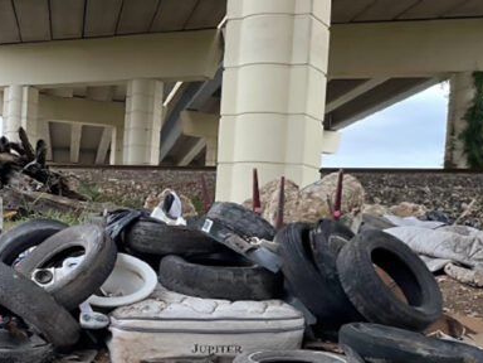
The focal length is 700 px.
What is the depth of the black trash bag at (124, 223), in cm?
453.5
